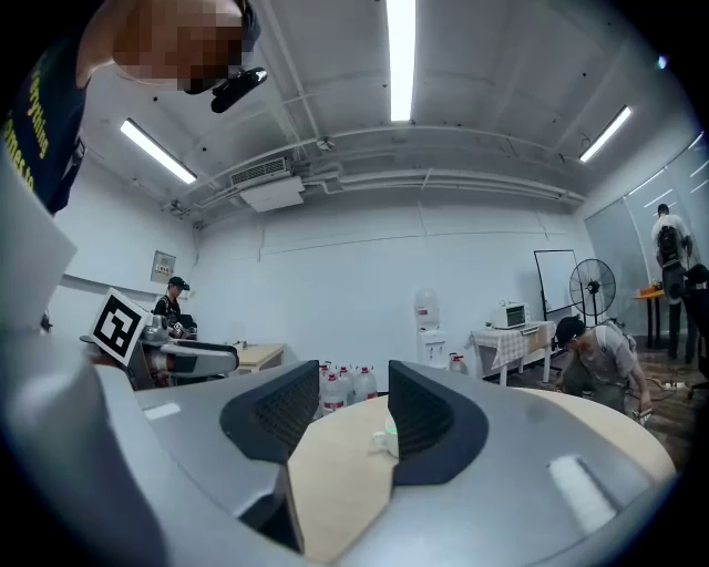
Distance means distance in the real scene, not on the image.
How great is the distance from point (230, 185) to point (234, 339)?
2514 millimetres

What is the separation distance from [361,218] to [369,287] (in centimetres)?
103.0

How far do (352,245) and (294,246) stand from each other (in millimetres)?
903

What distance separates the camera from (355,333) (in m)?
2.10

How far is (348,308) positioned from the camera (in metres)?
2.17

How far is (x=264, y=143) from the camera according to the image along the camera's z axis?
1.82 meters

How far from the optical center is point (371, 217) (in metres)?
2.37

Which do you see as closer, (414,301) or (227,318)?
(414,301)

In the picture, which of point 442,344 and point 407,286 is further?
point 407,286

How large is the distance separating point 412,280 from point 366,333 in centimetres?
92.1

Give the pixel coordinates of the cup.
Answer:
(382, 443)

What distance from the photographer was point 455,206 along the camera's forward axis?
2.24m

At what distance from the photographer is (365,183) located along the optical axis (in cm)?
199.1

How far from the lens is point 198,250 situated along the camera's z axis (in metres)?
2.76

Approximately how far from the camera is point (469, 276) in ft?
6.69

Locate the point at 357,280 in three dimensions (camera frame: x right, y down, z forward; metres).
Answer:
(0.050, -0.003, 2.225)

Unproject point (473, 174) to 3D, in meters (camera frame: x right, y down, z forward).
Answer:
(1.575, -1.400, 1.698)

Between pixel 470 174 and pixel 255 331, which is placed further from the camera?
pixel 255 331
